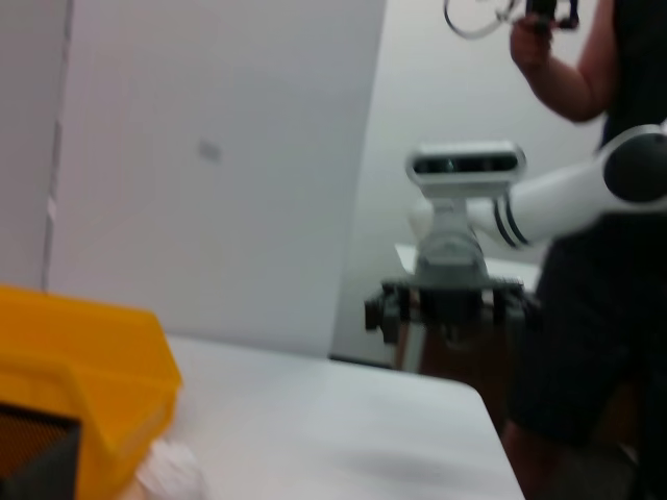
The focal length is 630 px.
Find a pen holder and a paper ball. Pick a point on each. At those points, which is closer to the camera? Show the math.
Pen holder: pixel (36, 458), depth ≈ 32.4 cm
Paper ball: pixel (171, 469), depth ≈ 46.0 cm
Depths: 32.4 < 46.0
Closer: pen holder
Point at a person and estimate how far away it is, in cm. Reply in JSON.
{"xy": [594, 260], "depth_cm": 118.3}
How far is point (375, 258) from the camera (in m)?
2.830
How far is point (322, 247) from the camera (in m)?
0.865
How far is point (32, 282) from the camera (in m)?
0.849
